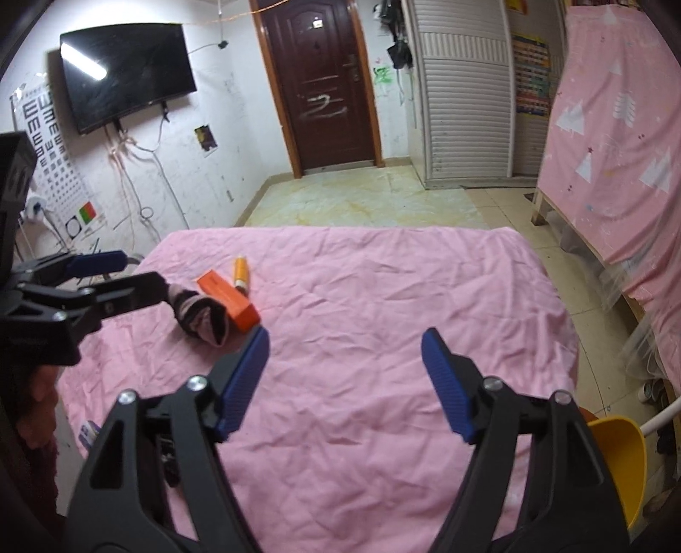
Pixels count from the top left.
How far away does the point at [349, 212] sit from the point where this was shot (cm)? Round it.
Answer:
186 centimeters
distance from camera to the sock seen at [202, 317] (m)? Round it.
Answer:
0.20 meters
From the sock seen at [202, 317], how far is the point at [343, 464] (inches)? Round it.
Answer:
6 inches
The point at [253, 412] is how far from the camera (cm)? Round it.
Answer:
17 centimeters
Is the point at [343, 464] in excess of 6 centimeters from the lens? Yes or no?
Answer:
yes
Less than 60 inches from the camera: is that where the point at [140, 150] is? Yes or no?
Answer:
yes
